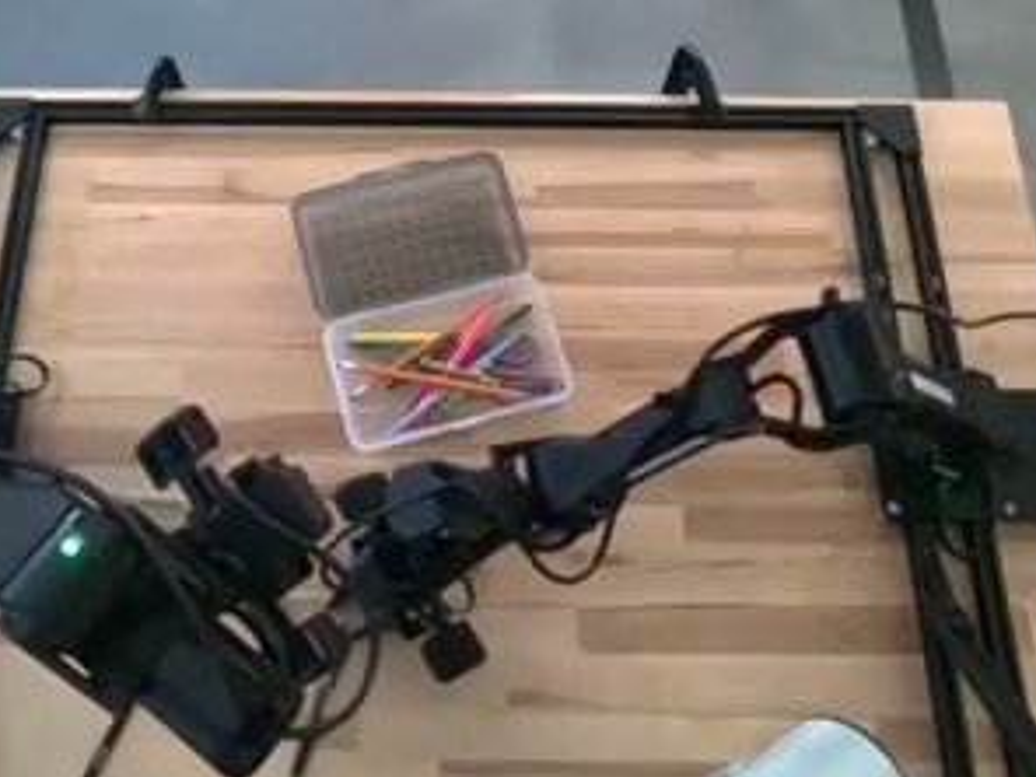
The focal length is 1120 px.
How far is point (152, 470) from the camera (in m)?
0.689
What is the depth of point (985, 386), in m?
0.917
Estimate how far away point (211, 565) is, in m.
0.626
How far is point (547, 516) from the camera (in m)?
0.871
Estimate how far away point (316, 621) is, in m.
0.656
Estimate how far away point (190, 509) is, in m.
0.696
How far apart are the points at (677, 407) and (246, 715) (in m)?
0.373
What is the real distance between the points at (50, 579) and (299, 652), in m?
0.188
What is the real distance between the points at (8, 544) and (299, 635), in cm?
19.3
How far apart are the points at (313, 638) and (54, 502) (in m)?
0.192
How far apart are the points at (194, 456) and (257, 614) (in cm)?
10.2
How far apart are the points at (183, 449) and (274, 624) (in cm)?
11.8
